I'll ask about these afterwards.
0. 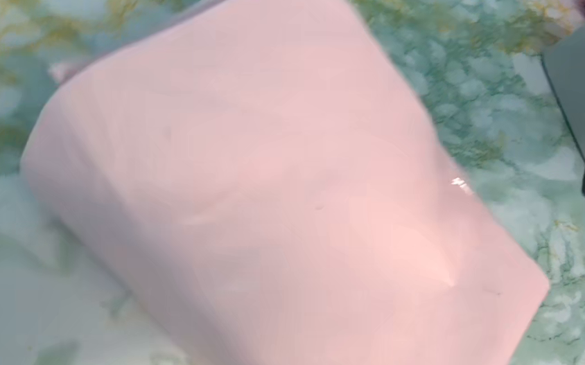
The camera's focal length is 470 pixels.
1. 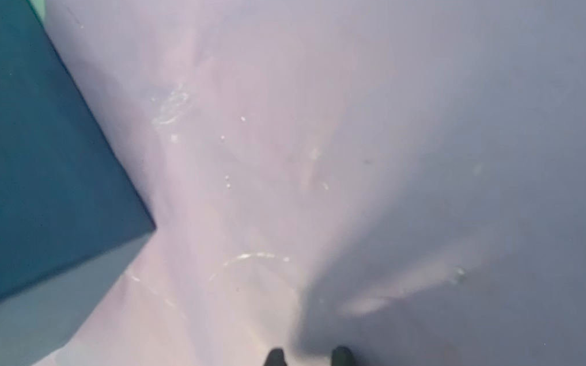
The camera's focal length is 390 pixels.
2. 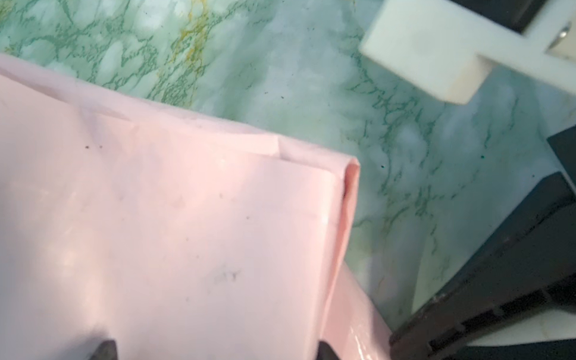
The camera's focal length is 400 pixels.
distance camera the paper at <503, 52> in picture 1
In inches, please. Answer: approx. 2.3 inches
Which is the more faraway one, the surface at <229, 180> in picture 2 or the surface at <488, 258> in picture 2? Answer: the surface at <488, 258> in picture 2
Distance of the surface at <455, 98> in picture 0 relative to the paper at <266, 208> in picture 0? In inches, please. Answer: approx. 9.6 inches
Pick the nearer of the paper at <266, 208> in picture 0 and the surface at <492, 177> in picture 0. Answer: the paper at <266, 208> in picture 0
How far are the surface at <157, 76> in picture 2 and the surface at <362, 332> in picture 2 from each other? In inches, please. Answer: approx. 5.4 inches
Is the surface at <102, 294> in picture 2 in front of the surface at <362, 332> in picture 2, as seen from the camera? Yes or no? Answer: yes
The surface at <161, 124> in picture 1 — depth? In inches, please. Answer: approx. 4.6 inches
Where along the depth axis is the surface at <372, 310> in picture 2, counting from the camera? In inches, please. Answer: approx. 6.8 inches
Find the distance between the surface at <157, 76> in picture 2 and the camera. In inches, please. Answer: approx. 7.4 inches
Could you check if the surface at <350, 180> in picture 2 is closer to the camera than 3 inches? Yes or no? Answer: no
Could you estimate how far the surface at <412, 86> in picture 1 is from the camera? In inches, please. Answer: approx. 2.7 inches
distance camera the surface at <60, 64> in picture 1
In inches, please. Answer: approx. 5.6 inches
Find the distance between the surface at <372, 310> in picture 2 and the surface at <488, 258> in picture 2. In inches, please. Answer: approx. 2.0 inches
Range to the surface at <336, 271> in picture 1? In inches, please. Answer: approx. 3.6 inches
